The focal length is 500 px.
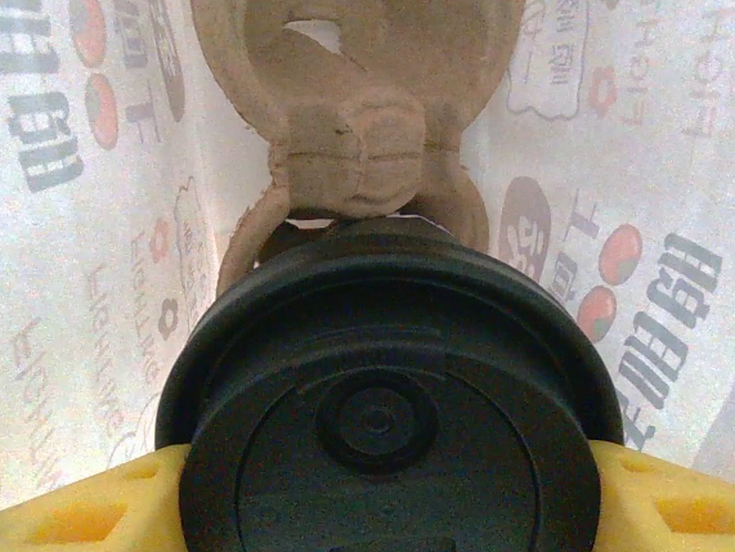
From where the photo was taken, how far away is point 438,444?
0.073 metres

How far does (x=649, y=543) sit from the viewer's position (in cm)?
6.3

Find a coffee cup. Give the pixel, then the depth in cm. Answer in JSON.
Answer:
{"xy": [384, 412], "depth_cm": 7.3}

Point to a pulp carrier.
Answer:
(358, 116)

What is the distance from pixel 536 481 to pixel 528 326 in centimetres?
2.4

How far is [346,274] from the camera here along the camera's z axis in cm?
7.8

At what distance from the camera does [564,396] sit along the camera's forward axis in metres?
0.075

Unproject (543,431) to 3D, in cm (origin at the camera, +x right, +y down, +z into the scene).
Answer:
(2.5, 2.2, 7.1)

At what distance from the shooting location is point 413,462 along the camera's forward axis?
0.243 feet

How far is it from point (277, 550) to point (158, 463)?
0.024 meters

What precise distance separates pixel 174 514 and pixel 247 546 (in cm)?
1.3

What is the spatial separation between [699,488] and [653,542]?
0.015m

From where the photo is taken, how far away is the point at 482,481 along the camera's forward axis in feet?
0.244

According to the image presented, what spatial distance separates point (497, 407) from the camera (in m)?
0.071

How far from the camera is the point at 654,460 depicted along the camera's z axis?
3.18 inches

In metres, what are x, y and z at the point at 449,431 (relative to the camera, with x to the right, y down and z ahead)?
(0.012, 0.023, 0.072)
